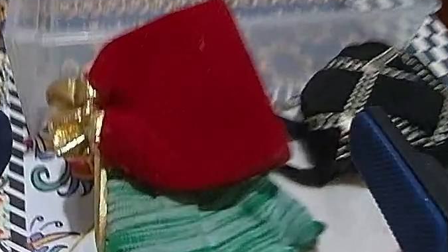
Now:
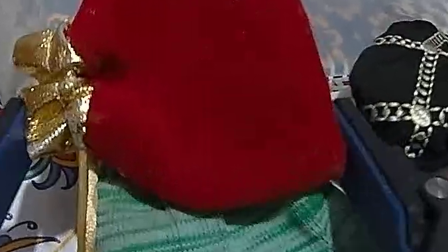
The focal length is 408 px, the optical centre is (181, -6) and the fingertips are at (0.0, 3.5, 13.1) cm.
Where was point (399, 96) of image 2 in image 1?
[334, 109]
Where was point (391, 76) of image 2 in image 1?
[329, 94]
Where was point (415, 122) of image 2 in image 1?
[341, 128]
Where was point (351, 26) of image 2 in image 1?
[321, 49]
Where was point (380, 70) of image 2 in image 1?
[321, 90]
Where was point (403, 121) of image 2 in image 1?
[333, 128]
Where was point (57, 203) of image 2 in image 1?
[78, 206]
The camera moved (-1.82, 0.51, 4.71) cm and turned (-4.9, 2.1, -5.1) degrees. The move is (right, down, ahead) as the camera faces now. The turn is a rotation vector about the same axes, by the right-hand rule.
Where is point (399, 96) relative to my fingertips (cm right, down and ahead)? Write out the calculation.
In image 1: (334, 109)
Lens distortion: too large to triangulate
Estimated depth: about 13.0 cm
Right of the camera: about 7.9 cm
Down from the camera: about 3.7 cm
Offset = (right, down, depth) - fingertips = (7.9, 3.7, 13.0) - (0.0, 3.5, 13.1) = (7.9, 0.2, -0.1) cm
Between the fingers? no
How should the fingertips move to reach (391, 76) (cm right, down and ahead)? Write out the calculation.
In image 1: (329, 94)
Lens distortion: too large to triangulate
Estimated depth: about 14.1 cm
Right of the camera: about 8.1 cm
Down from the camera: about 3.2 cm
Offset = (right, down, depth) - fingertips = (8.1, 3.2, 14.1) - (0.0, 3.5, 13.1) = (8.1, -0.3, 1.0) cm
Between the fingers? no
